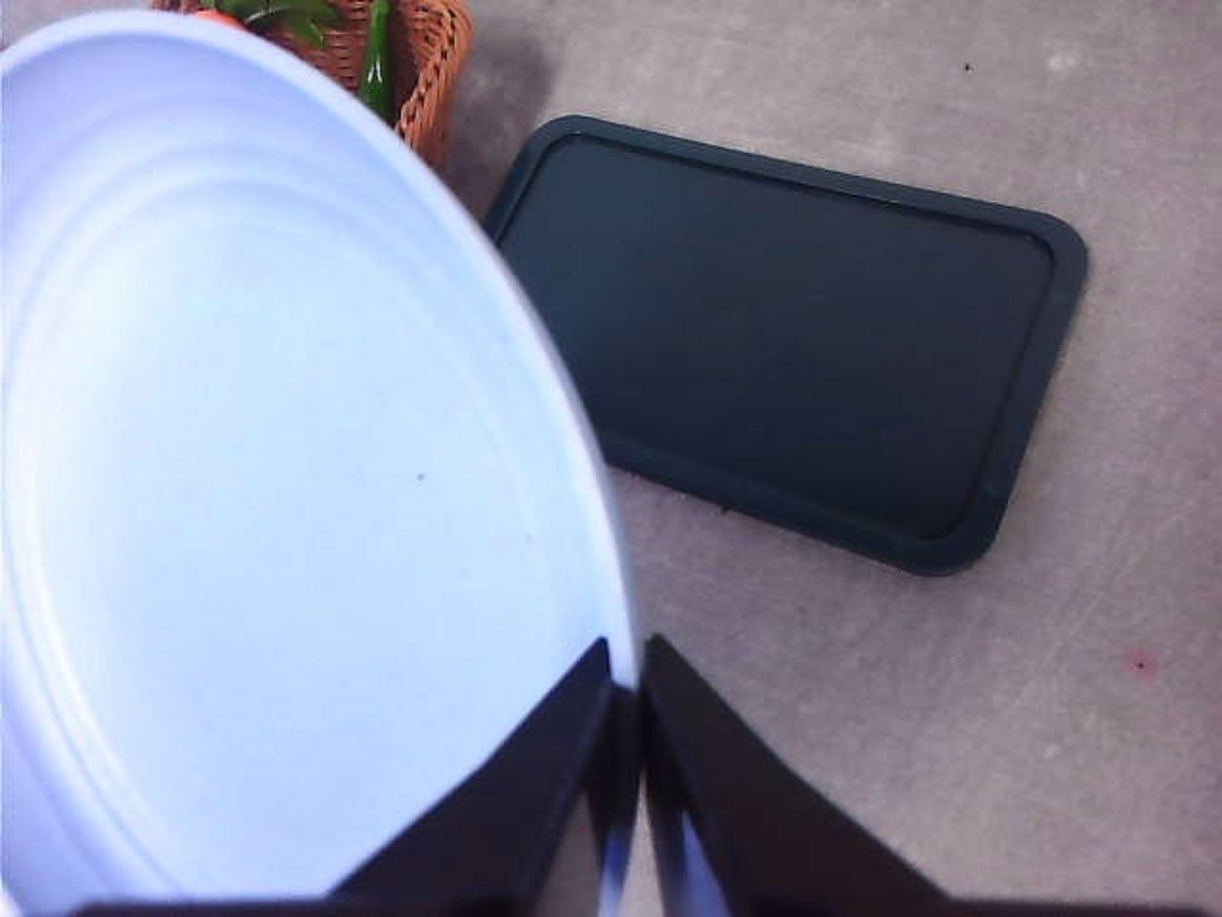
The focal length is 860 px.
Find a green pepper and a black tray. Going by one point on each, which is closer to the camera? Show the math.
Green pepper: at (379, 90), depth ≈ 42.6 cm
Black tray: at (812, 348), depth ≈ 37.3 cm
Depths: 37.3 < 42.6
Closer to the camera: black tray
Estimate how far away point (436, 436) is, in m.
0.15
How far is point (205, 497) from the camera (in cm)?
16.9
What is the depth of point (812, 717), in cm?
32.4
